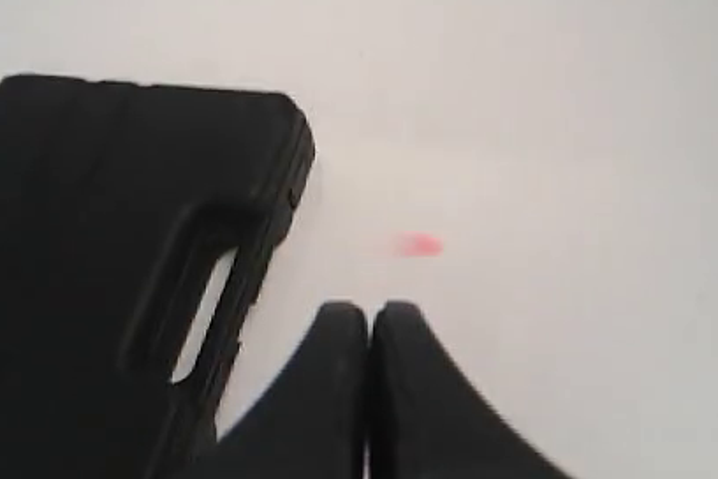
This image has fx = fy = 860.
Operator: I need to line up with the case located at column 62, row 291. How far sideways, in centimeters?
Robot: left: 16.1 centimeters
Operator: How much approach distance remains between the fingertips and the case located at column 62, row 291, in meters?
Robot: 0.330 meters
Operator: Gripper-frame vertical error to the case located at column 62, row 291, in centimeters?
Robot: down: 15.9 centimeters
